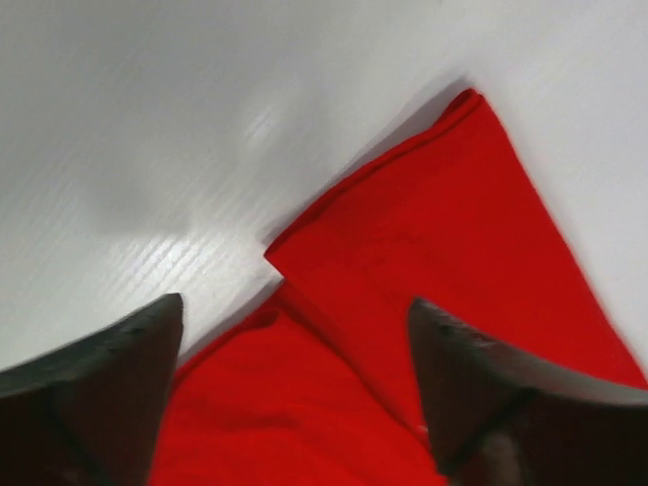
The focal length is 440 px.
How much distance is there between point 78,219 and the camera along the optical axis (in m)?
0.16

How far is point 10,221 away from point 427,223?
171 mm

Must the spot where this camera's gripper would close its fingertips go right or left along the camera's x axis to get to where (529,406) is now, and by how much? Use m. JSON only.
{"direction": "right", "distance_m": 0.044}

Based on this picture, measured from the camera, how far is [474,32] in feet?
0.57

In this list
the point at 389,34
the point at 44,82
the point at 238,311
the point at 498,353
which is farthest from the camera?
the point at 238,311

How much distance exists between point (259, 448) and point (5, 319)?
0.466 ft

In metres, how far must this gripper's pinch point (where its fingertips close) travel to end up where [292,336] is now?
0.06

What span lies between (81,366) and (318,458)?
0.20 metres

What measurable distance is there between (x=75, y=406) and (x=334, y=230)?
13.1 cm

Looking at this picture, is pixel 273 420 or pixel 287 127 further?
pixel 273 420

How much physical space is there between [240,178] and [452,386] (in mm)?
110

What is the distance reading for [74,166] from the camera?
153mm

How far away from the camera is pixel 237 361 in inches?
8.08

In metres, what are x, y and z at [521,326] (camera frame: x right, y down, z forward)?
(0.110, 0.047, 0.248)

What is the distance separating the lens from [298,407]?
229 millimetres

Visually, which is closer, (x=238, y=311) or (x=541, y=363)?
(x=541, y=363)

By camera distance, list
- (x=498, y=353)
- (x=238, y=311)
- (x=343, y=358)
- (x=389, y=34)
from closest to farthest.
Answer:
(x=498, y=353)
(x=389, y=34)
(x=238, y=311)
(x=343, y=358)

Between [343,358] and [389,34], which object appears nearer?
[389,34]

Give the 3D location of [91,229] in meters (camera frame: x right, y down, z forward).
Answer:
(-0.091, -0.005, 0.164)

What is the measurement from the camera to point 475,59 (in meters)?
0.18

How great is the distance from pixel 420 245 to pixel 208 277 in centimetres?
9.9

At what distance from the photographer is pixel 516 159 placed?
7.90 inches

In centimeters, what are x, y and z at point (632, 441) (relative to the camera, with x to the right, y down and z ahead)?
(3.5, 2.3, 5.2)

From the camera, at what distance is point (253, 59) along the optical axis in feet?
0.51

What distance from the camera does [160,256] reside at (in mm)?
176

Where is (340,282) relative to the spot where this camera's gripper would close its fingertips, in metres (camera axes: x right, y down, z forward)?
(0.019, -0.002, 0.052)

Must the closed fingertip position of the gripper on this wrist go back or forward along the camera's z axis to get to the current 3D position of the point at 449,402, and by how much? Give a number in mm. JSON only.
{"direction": "back", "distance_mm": 41}
